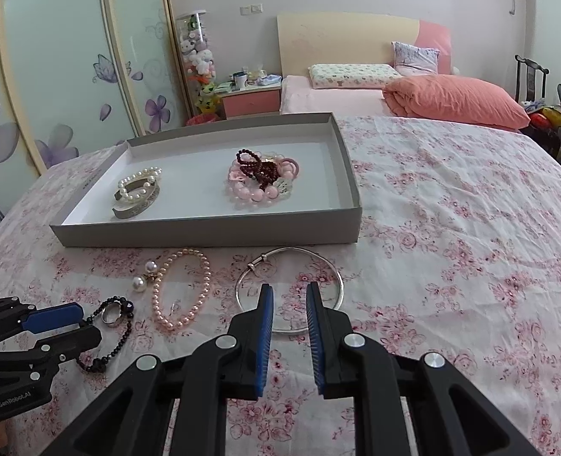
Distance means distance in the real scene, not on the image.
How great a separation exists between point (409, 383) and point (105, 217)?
32.6 centimetres

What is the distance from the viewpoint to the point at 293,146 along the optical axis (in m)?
0.322

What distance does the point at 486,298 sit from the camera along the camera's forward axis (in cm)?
14.0

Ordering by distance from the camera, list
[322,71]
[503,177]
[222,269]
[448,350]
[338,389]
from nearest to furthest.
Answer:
[338,389] < [448,350] < [222,269] < [503,177] < [322,71]

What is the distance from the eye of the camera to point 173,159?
1.125ft

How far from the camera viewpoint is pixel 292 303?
16.7 centimetres

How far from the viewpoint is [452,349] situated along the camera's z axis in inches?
4.81

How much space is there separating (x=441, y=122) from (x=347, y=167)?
0.295m

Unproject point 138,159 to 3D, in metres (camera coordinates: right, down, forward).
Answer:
(-0.228, -0.109, 0.366)

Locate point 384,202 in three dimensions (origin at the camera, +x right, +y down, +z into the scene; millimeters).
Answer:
(96, -23, 229)

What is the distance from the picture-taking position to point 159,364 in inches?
2.61

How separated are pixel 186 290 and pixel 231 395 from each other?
0.130m

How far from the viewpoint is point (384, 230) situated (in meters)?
0.202

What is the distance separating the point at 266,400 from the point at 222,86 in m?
2.168

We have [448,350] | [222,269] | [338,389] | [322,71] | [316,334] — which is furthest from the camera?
[322,71]

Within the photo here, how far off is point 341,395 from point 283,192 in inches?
7.80

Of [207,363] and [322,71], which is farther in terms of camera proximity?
[322,71]

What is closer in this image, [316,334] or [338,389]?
[338,389]

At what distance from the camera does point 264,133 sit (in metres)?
0.343

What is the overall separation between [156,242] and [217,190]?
0.297 ft

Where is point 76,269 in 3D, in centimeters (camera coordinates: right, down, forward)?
(-21.3, 4.4, 20.8)

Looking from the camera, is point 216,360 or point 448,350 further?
point 448,350

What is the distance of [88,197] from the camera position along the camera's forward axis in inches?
11.06
